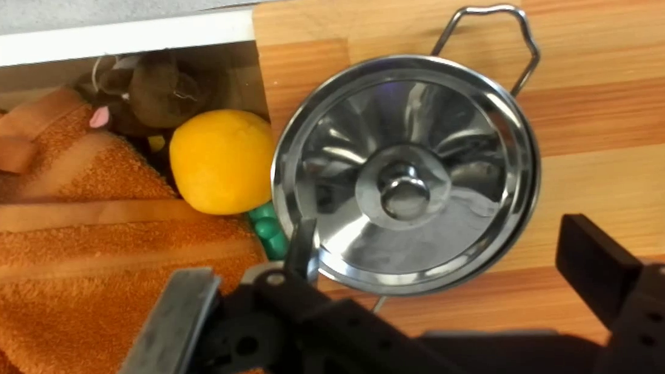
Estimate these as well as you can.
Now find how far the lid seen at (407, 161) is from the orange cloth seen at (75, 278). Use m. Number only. 0.178
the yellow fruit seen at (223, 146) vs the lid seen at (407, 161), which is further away yellow fruit
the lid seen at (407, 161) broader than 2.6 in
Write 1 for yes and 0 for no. 1
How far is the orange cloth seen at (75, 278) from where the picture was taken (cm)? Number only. 22.1
